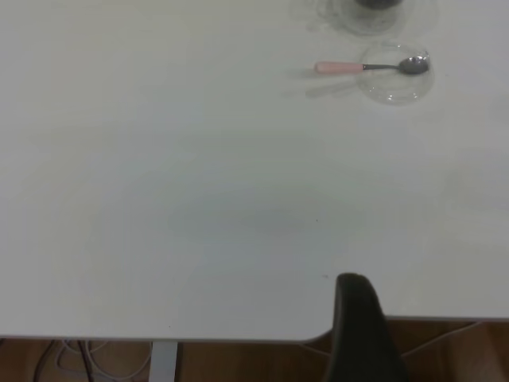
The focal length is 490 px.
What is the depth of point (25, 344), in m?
1.27
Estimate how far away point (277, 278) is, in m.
0.47
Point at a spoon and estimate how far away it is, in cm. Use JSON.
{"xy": [414, 65], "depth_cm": 57.1}
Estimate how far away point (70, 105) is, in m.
0.56
